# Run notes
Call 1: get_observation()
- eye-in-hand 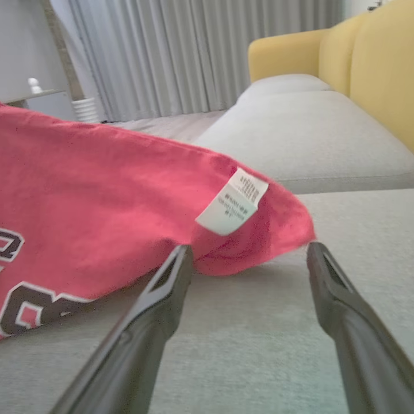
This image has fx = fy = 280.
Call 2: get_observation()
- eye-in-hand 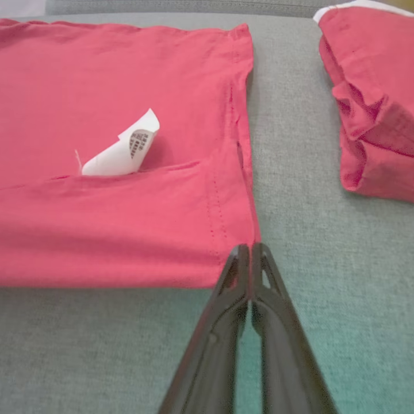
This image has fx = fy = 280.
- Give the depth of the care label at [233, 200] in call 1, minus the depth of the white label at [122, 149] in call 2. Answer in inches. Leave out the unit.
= 1.5
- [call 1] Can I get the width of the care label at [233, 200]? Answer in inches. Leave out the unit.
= 1.0
